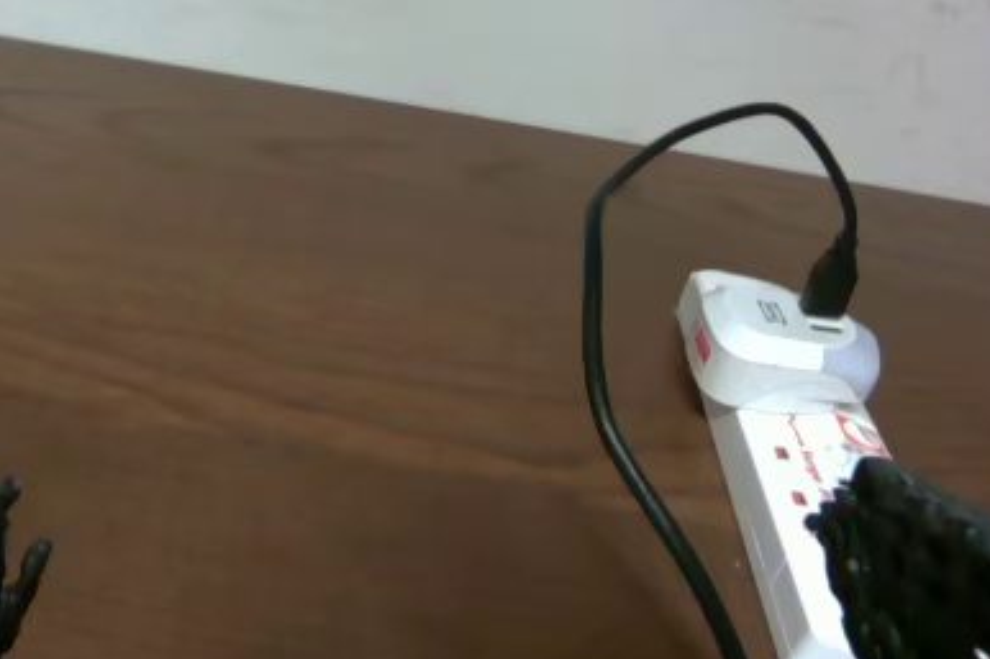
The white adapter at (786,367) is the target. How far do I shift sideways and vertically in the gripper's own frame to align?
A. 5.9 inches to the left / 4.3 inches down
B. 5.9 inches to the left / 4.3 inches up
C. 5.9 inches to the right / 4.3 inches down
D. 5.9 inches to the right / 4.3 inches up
C

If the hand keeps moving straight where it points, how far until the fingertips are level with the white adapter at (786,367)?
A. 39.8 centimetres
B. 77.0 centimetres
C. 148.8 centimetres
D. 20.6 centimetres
D

